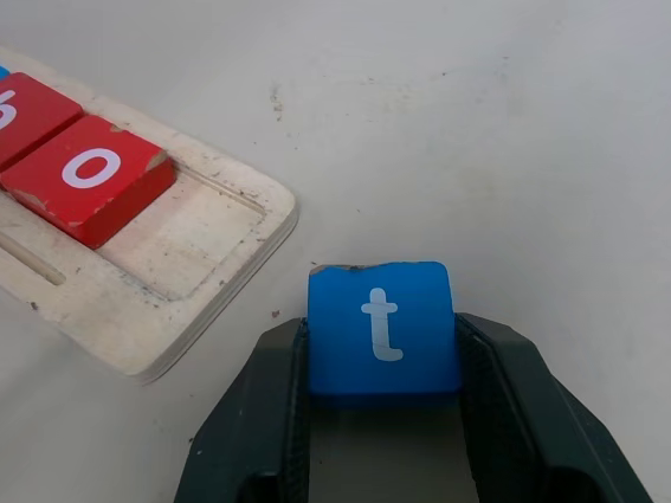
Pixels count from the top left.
**Any idea how wide the red letter block at (95, 176) is? Tell me briefly.**
Something like 3.1 centimetres.

**checking depth order, the red letter block at (95, 176) or the blue block at (381, 320) nearer the camera? Tell me briefly.**
The blue block is in front.

